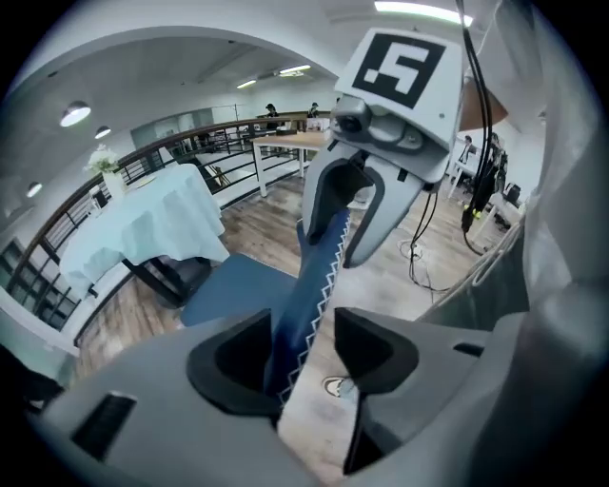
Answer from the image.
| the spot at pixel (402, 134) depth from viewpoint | 9.7 centimeters. |
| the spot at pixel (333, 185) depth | 15.1 centimeters. |
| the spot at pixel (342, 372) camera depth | 63.5 centimeters. |
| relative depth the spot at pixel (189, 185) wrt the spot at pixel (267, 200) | -128.5 centimeters. |
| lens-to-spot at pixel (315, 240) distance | 15.4 centimeters. |
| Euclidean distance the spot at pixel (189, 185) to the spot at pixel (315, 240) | 71.1 centimeters. |
